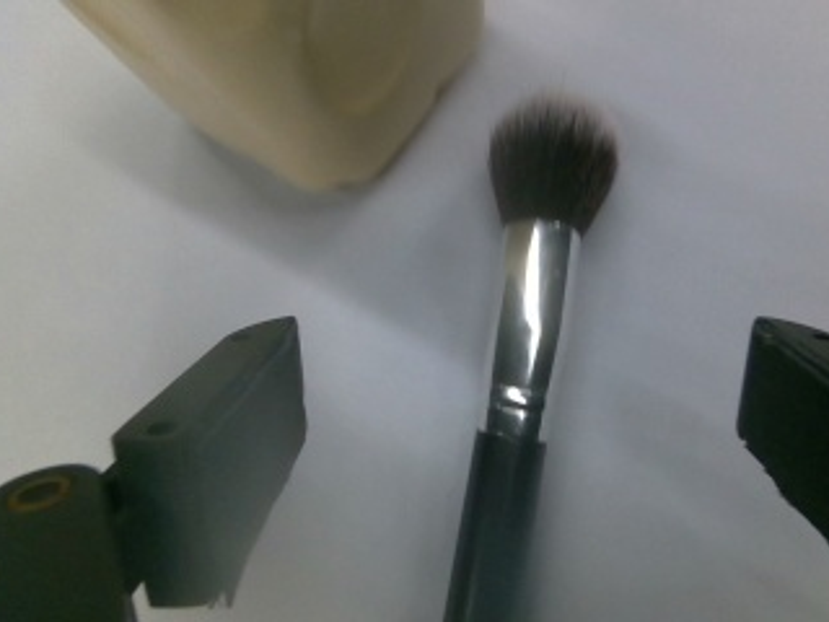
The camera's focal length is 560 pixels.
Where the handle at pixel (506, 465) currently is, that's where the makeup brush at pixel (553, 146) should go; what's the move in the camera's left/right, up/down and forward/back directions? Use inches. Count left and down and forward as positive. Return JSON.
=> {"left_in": 0, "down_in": 3, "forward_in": 0}
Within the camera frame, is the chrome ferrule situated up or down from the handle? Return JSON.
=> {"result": "up"}
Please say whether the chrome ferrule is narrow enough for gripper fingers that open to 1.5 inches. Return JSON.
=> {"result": true}
